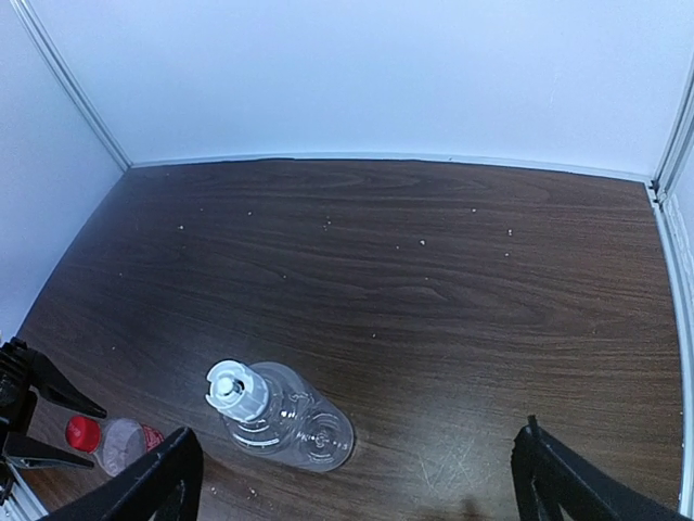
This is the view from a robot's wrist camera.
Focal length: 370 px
- depth at the white cap: 8 inches
- wider bottle position in the image: (298, 426)
